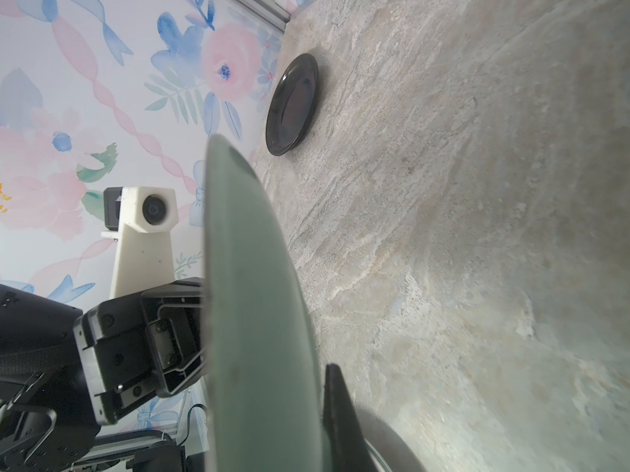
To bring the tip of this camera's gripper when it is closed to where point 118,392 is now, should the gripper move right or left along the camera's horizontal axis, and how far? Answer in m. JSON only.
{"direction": "left", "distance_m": 0.111}

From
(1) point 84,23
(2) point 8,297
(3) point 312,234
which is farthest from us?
(1) point 84,23

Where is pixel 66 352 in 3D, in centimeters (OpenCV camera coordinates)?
(-19.3, 8.5, 19.0)

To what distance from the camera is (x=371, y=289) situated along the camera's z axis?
265mm

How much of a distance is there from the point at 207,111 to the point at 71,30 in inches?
9.34

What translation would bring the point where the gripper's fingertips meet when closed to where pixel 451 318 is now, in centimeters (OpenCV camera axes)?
(10.8, 0.7, 11.1)

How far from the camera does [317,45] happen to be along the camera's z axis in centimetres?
42.4

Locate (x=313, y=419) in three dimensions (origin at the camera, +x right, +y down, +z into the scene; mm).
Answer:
(-1, 45, 69)

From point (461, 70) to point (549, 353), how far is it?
0.20m

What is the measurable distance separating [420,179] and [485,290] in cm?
9.9

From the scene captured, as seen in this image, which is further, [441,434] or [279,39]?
[279,39]

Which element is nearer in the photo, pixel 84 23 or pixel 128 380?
pixel 128 380

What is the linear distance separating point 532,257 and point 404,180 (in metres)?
0.11

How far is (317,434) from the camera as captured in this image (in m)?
0.07

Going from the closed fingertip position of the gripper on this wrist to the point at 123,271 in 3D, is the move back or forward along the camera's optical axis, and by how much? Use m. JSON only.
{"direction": "forward", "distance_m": 0.082}

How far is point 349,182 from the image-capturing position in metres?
0.31

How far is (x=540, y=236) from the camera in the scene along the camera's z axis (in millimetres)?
173

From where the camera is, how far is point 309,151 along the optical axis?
396 mm

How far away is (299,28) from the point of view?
48.4 centimetres

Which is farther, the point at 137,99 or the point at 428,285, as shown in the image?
the point at 137,99

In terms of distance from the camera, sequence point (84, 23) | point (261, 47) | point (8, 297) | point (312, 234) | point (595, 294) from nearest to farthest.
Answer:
1. point (595, 294)
2. point (8, 297)
3. point (312, 234)
4. point (84, 23)
5. point (261, 47)

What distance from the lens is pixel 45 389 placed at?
0.19 metres

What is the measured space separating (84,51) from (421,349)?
64.8 centimetres

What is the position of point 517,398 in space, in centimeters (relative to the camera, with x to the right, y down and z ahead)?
(12.0, 9.1, 16.9)

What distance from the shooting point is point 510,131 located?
0.637 ft

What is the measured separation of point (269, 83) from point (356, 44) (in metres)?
0.33

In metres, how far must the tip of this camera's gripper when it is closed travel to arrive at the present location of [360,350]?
0.19
